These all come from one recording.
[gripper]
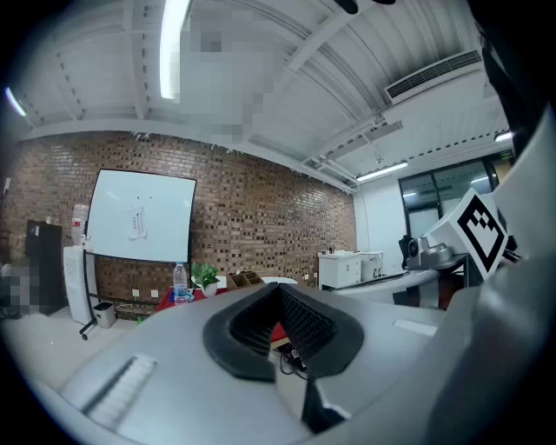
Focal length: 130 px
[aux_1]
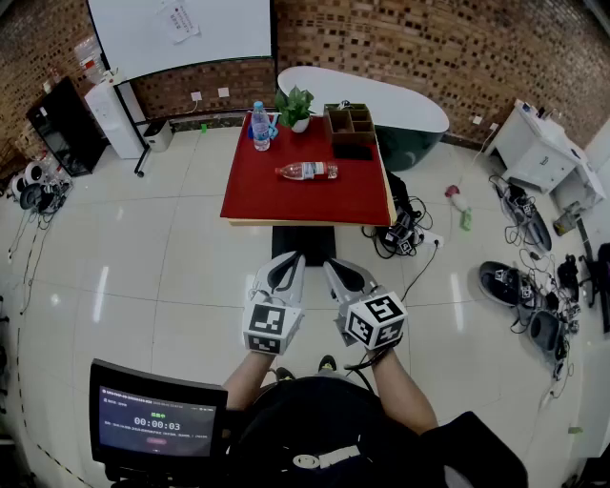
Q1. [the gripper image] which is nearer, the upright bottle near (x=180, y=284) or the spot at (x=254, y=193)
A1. The upright bottle near (x=180, y=284)

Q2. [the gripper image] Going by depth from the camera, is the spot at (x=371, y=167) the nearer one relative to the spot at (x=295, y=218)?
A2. No

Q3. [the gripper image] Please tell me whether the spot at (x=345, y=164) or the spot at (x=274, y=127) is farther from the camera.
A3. The spot at (x=345, y=164)

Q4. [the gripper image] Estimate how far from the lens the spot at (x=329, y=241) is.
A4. Approximately 9.3 ft

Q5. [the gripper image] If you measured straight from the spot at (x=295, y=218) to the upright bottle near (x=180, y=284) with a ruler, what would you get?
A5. Approximately 6.8 ft

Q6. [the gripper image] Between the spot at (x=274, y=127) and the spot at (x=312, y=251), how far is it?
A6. Approximately 7.8 ft

